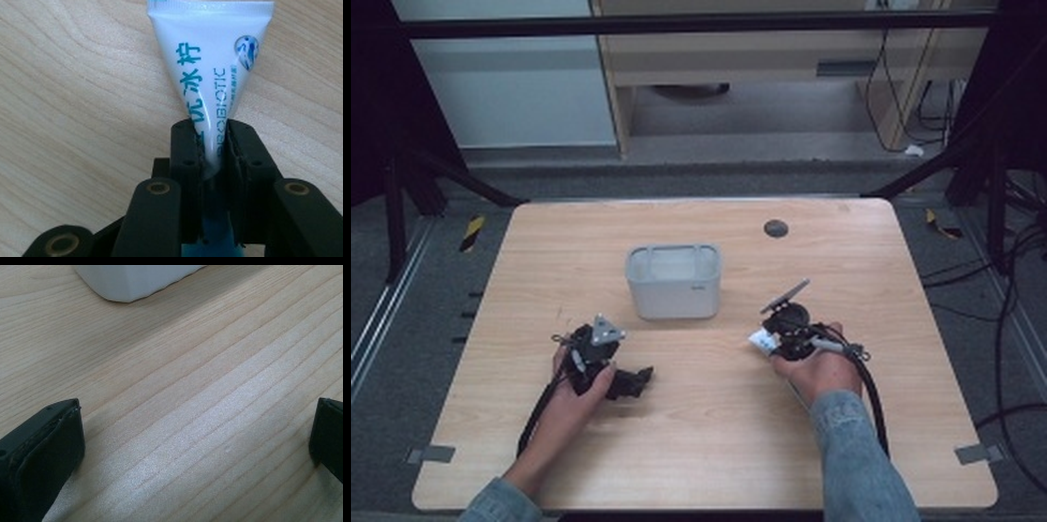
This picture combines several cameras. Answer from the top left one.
Prompt: Which one's nearer, the toothpaste tube @ 211,65 or pixel 7,150? Return JSON.
Response: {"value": "toothpaste tube @ 211,65"}

Prompt: From where this photo was taken, how far away is pixel 42,21? In m, please. Round it. Return JSON.
Response: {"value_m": 0.13}

Prompt: So how far away from us is pixel 103,71 in this picture? In m, please. Round it. Return JSON.
Response: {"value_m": 0.13}

Prompt: hey which is further back, pixel 12,225 or pixel 221,51
Return JSON.
Response: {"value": "pixel 12,225"}

Prompt: What's the camera depth reading for pixel 291,46? In m, please. Round it. Return JSON.
Response: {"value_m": 0.13}

Prompt: In this picture, how far from the camera is pixel 309,137? In m, please. Round it. Return JSON.
Response: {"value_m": 0.13}

Prompt: Now find how far pixel 291,46 is from the toothpaste tube @ 211,65. In m, please. Round it. Return JSON.
Response: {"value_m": 0.06}

